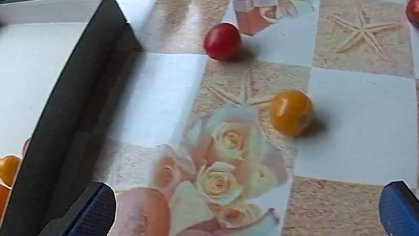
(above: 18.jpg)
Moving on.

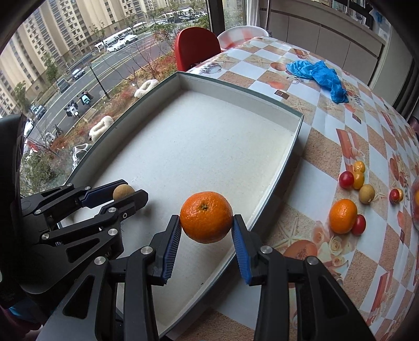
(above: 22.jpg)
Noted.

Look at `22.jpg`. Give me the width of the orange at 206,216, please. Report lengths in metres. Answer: 0.038
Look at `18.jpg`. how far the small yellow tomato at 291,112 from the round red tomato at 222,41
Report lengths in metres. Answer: 0.062
